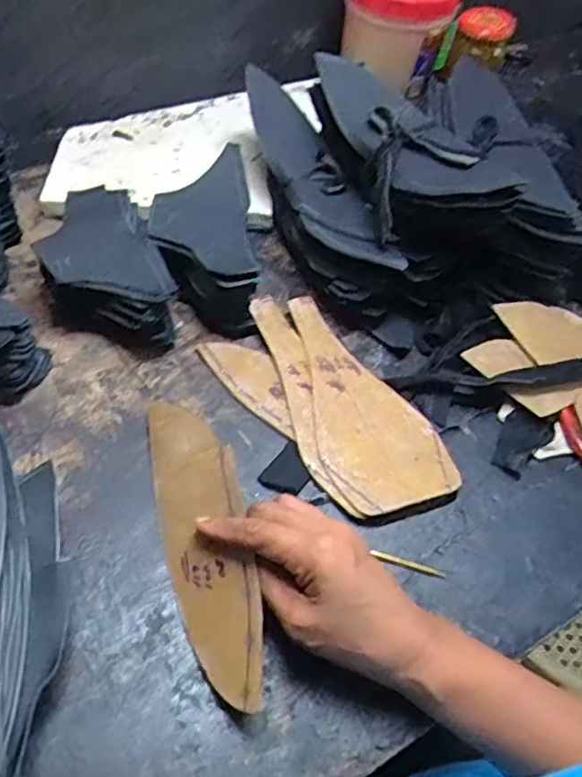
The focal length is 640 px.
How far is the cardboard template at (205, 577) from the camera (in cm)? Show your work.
Edge pixels: (181, 406), (240, 713)
Real size ≈ 19.8 cm
Size in the image = sqrt((240 - 181)^2 + (713 - 406)^2) = 313 px
Depth = focal length * real size / size in the image = 640 * 19.8 / 313 = 40.5 cm
